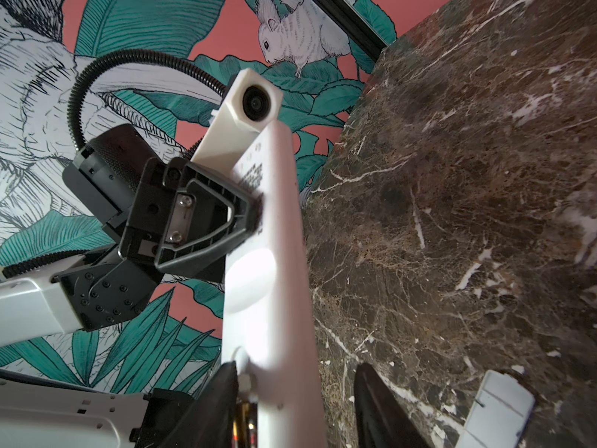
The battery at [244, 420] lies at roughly 7.9 centimeters from the camera.
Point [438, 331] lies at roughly 20.5 centimeters from the camera.
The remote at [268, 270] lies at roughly 9.6 centimeters from the camera.
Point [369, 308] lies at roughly 27.8 centimeters from the camera.
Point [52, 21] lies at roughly 44.9 centimeters from the camera.
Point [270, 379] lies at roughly 7.9 centimeters from the camera.
